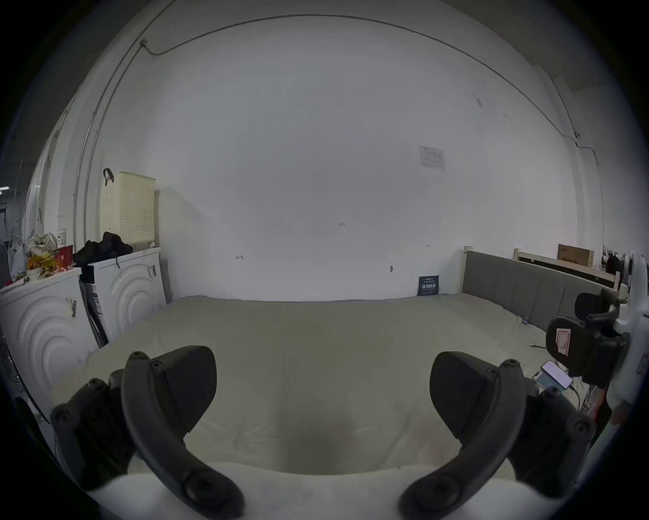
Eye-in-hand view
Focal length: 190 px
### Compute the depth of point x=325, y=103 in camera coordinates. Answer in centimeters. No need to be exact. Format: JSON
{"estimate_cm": 100}

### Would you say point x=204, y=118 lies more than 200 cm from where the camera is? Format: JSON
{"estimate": false}

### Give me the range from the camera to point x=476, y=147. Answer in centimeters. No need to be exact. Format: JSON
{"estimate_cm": 109}

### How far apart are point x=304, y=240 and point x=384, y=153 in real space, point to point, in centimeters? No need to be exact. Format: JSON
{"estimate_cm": 77}

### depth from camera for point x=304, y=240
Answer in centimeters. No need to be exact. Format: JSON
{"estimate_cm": 115}

